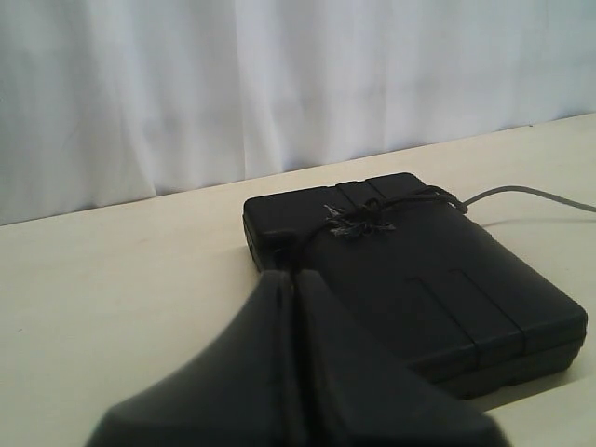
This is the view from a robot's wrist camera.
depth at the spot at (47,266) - 54.1 cm
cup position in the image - not in view
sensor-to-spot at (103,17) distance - 56.5 cm
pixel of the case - (438,280)
